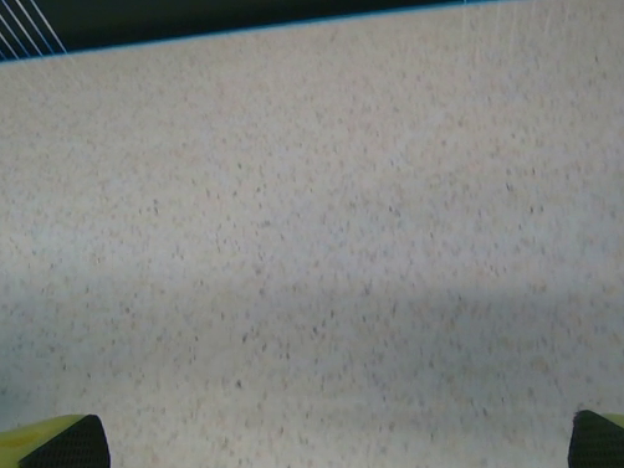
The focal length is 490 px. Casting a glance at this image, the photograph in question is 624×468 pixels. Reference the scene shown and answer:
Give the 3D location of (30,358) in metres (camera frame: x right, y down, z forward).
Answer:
(-0.202, 0.090, 0.352)

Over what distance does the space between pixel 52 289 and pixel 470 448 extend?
1.074ft

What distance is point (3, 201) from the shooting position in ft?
1.543

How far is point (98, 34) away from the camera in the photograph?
0.633 metres

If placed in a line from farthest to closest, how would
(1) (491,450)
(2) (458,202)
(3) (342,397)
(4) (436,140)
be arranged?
1. (4) (436,140)
2. (2) (458,202)
3. (3) (342,397)
4. (1) (491,450)

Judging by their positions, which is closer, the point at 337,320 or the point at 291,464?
the point at 291,464

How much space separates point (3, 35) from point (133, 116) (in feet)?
0.950

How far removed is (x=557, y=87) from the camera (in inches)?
16.06

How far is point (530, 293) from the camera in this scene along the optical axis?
300 millimetres

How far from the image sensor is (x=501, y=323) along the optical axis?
0.292 m

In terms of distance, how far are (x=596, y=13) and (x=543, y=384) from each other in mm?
381

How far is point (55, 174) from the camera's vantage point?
1.571 ft

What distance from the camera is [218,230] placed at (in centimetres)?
38.9

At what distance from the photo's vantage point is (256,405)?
0.964ft

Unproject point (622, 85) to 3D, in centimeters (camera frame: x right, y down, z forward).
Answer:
(25.6, -12.3, 39.4)

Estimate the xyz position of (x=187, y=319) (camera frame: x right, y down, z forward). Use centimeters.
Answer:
(-8.8, 6.1, 34.4)

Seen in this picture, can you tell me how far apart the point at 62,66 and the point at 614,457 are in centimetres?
68.3

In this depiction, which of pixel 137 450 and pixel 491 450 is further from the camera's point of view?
pixel 137 450

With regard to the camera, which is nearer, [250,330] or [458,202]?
[250,330]

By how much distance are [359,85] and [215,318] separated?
26.1cm

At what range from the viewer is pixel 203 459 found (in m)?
0.281

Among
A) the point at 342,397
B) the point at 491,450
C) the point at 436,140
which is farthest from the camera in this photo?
the point at 436,140

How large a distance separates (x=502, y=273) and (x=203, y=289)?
209 mm
